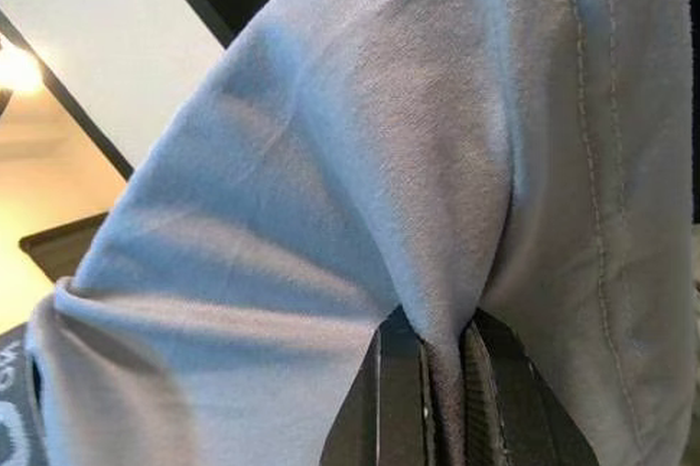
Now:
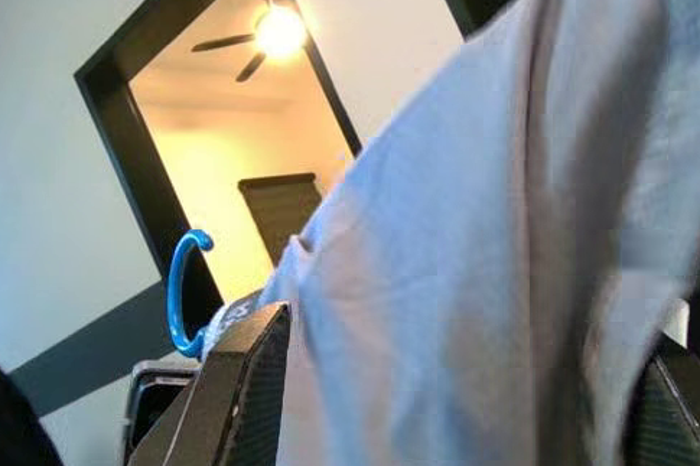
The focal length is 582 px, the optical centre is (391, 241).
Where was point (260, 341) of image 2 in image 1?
on the gripper
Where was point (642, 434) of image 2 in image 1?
on the gripper
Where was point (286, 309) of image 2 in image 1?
on the gripper
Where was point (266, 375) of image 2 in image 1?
on the gripper
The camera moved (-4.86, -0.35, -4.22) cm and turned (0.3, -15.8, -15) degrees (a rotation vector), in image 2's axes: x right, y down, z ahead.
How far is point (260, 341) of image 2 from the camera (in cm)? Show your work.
Same point in image 1: it moves with the camera, so can't triangulate
Depth ≈ 8.8 cm
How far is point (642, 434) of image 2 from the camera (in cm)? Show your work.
Same point in image 1: it moves with the camera, so can't triangulate
Depth ≈ 8.1 cm
